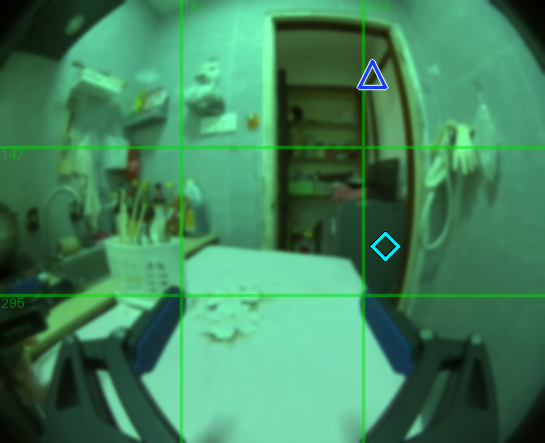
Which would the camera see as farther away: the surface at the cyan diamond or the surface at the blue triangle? I'd go with the surface at the blue triangle.
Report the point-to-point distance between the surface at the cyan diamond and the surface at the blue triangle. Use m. About 1.63m.
